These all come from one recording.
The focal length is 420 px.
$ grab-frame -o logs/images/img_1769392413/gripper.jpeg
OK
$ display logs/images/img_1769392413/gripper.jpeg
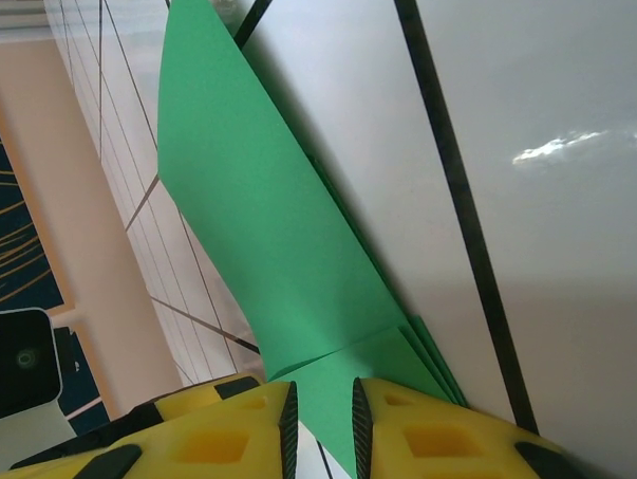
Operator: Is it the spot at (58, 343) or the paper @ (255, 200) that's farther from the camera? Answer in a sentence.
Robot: Of the spot at (58, 343) and the paper @ (255, 200), the one farther from the camera is the spot at (58, 343).
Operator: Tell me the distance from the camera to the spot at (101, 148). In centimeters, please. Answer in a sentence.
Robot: Seen from the camera, the spot at (101, 148) lies at a depth of 51.2 centimetres.
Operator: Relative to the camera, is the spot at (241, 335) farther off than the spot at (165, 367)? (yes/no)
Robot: no
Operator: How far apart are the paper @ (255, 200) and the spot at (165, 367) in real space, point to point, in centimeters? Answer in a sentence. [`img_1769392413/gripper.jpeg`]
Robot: From the paper @ (255, 200) to the spot at (165, 367) it is 59.1 centimetres.
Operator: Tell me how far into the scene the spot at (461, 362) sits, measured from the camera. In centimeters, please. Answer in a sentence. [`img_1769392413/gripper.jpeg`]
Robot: Seen from the camera, the spot at (461, 362) lies at a depth of 7.3 centimetres.
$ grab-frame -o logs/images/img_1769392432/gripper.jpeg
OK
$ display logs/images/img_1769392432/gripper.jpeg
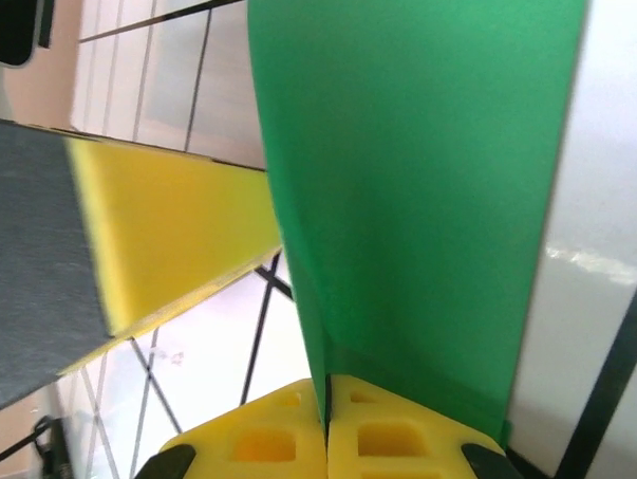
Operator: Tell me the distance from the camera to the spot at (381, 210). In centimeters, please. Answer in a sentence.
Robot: The distance from the camera to the spot at (381, 210) is 10.2 centimetres.
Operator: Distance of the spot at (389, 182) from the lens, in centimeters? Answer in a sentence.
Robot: In camera coordinates, the spot at (389, 182) has a depth of 10.0 centimetres.
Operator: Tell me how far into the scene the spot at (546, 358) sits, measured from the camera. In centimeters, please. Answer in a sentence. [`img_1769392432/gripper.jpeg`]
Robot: The camera is separated from the spot at (546, 358) by 7.5 centimetres.
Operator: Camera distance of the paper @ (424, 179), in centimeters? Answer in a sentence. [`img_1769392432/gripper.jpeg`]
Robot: The paper @ (424, 179) lies at roughly 9.4 centimetres from the camera.
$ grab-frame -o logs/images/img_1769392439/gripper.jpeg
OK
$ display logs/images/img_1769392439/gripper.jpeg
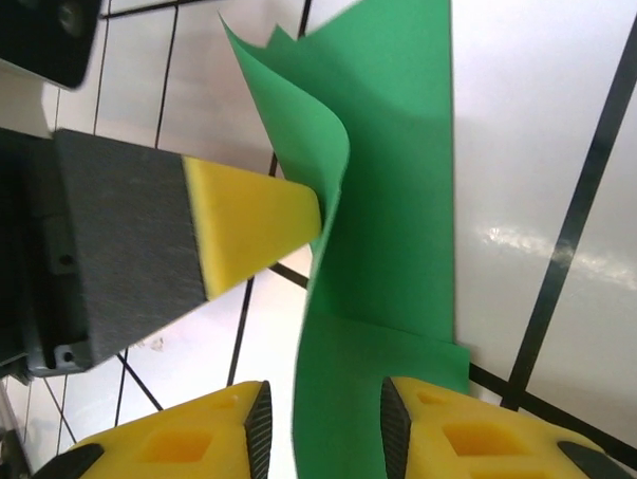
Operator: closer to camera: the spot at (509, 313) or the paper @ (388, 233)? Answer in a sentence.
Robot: Looking at the spot at (509, 313) and the paper @ (388, 233), what sits nearer the lens is the spot at (509, 313).
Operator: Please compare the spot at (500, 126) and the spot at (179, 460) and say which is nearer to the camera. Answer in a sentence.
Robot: Comparing how far the spot at (500, 126) and the spot at (179, 460) are from the camera, the nearer is the spot at (179, 460).
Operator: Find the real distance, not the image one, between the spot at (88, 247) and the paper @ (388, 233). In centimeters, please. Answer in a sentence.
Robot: distance from the spot at (88, 247) to the paper @ (388, 233) is roughly 7.7 centimetres
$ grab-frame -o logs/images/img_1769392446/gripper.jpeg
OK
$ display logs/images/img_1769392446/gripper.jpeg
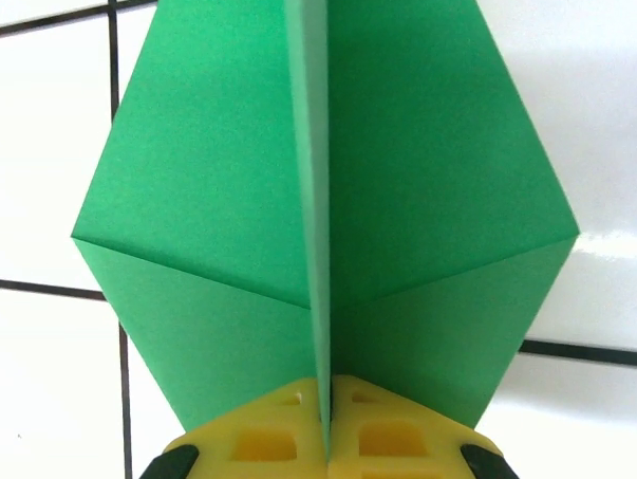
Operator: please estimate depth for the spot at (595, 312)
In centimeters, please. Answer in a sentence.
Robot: The camera is separated from the spot at (595, 312) by 9.7 centimetres.
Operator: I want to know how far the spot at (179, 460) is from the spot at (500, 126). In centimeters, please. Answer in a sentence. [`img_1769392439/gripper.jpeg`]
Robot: The spot at (179, 460) and the spot at (500, 126) are 9.6 centimetres apart.
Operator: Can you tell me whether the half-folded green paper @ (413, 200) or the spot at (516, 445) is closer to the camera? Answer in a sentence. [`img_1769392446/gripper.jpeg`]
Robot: Looking at the half-folded green paper @ (413, 200) and the spot at (516, 445), what sits nearer the lens is the half-folded green paper @ (413, 200).
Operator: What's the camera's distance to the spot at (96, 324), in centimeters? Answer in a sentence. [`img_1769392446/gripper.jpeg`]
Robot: Looking through the camera, the spot at (96, 324) is about 15.5 centimetres away.
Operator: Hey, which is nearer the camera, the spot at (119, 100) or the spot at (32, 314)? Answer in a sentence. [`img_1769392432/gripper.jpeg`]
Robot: Comparing how far the spot at (119, 100) and the spot at (32, 314) are from the camera, the nearer is the spot at (32, 314).
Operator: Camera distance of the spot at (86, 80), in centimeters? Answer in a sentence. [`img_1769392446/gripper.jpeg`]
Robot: The z-distance from the camera to the spot at (86, 80) is 14.8 centimetres.
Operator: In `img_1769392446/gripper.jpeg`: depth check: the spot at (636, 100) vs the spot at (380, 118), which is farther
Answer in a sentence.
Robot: Of the spot at (636, 100) and the spot at (380, 118), the more remote from the camera is the spot at (636, 100).
